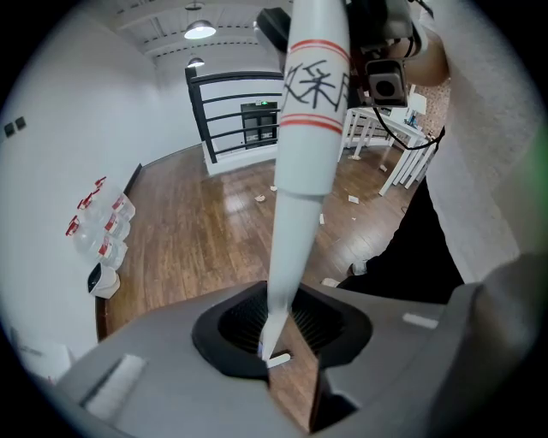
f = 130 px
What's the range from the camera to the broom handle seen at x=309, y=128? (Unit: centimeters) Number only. 5.5
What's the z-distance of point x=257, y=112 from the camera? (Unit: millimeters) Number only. 1160
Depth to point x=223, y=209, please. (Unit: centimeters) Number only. 101.8
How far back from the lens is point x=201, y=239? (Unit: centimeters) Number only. 83.8
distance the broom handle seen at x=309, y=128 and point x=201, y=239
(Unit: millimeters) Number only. 982
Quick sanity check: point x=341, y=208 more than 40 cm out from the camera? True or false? True
